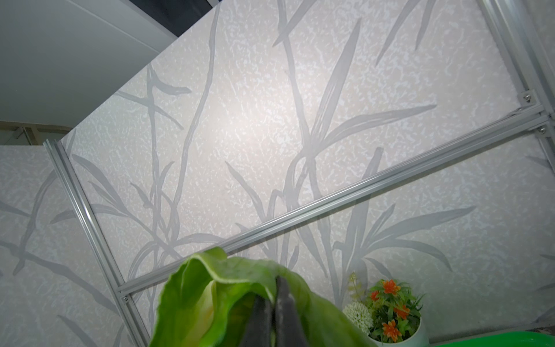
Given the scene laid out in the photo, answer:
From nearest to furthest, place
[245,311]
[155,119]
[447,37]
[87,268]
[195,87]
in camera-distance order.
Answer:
1. [245,311]
2. [447,37]
3. [195,87]
4. [155,119]
5. [87,268]

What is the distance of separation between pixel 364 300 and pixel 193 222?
511 mm

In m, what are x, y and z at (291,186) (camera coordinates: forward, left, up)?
(0.527, -0.055, -0.028)

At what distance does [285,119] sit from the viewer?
20.03 inches

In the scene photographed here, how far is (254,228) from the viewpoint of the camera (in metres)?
0.532

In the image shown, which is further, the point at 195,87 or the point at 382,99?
the point at 195,87

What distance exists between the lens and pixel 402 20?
424mm

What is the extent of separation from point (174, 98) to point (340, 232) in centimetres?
59.0

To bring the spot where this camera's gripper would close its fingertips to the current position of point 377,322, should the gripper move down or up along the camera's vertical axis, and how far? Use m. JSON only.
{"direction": "down", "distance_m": 0.242}

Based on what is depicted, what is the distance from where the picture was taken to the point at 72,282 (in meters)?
0.605

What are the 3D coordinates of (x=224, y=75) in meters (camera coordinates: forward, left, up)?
(0.533, 0.127, 0.254)

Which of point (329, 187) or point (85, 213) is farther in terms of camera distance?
point (85, 213)

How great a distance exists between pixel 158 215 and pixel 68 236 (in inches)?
12.03

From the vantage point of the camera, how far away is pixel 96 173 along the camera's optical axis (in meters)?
0.682

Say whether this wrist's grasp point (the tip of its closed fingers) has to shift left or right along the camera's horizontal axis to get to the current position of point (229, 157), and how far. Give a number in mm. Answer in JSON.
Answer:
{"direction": "left", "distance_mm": 120}

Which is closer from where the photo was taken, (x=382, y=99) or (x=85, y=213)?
(x=382, y=99)

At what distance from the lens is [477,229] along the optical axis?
1.427 ft

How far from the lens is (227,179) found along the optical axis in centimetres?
56.9

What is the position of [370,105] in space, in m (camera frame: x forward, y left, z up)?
(0.459, -0.235, 0.154)

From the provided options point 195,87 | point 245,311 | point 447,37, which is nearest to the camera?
point 245,311

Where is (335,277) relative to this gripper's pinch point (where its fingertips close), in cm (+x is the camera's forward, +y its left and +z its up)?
(43.1, -17.2, -20.7)

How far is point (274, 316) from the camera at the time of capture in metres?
0.073

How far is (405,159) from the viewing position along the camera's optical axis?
1.491 ft

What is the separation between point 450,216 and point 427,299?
7.76 inches

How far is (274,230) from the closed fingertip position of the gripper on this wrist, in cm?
42.4

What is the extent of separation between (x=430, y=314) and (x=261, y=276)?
61.4 cm

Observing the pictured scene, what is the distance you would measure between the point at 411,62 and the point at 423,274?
0.462 metres
